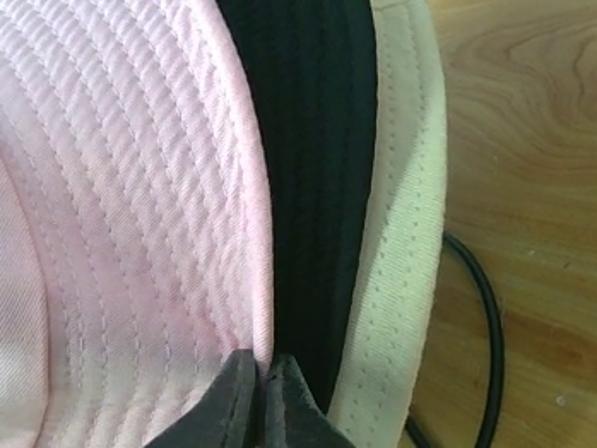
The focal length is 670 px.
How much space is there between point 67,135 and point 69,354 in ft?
0.16

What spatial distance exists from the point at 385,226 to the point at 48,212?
0.248 ft

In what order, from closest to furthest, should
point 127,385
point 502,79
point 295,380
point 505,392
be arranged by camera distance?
1. point 295,380
2. point 127,385
3. point 505,392
4. point 502,79

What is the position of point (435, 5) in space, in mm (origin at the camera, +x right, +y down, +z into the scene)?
(70, -111, 351)

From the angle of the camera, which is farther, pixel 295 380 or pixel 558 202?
pixel 558 202

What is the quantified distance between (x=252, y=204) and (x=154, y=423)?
5.3 cm

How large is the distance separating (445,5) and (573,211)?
6.03 inches

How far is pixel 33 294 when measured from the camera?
144 millimetres

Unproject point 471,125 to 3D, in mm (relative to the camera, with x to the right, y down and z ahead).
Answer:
(76, -43, 297)

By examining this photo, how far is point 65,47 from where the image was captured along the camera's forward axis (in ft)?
0.53

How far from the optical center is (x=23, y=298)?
0.14 meters

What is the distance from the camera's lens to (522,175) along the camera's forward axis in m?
0.26

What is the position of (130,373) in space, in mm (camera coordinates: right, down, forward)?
(-37, 33, 146)

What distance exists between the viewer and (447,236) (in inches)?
11.28

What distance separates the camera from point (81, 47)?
15.9 centimetres

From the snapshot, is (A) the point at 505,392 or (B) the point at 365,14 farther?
(A) the point at 505,392

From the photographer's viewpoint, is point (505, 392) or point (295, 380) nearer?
point (295, 380)

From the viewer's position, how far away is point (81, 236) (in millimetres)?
148

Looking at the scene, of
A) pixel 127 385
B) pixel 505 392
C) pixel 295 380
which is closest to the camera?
pixel 295 380

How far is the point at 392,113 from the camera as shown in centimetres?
15.7

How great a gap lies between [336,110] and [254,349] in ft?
0.19

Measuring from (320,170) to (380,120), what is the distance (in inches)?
0.72

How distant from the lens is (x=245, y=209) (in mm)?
142
